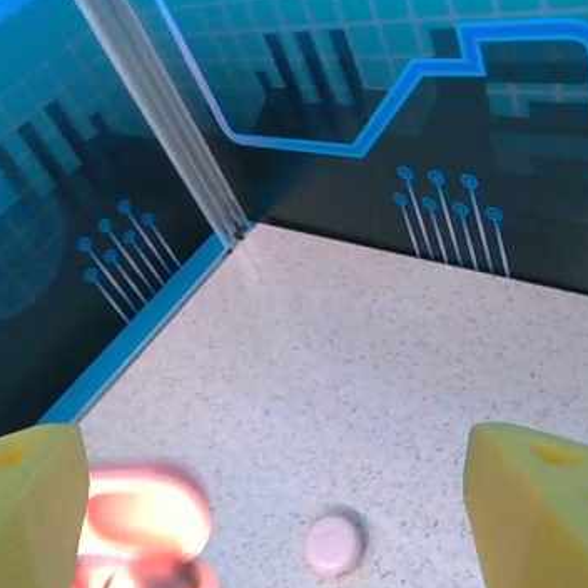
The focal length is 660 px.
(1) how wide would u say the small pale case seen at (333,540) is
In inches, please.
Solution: roughly 2.4 inches
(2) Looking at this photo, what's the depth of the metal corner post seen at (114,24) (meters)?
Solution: Roughly 0.805 meters.
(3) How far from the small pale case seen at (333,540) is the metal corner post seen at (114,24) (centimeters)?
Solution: 61.9 centimeters or so.
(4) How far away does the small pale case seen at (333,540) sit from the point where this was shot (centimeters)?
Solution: About 53.5 centimeters from the camera.
